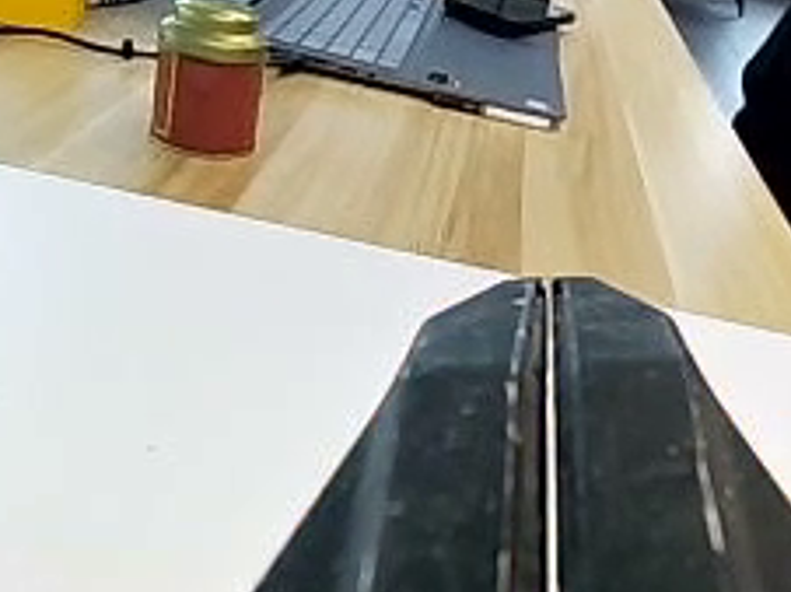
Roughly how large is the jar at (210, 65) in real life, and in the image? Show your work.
Real size ≈ 7.5 cm
Edge pixels: (203, 150), (216, 0)
Size in the image = √((216 − 203)² + (150 − 0)²) = 151 px
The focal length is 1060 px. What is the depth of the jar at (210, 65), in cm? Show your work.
Depth = focal length × real size ÷ size in the image = 1060 × 7.5 ÷ 151 = 52.6 cm
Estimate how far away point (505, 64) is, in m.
0.868
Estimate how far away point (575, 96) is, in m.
0.877
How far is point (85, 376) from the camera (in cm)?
32.8
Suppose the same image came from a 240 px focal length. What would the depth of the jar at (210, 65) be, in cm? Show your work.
Depth = focal length × real size ÷ size in the image = 240 × 7.5 ÷ 151 = 11.9 cm
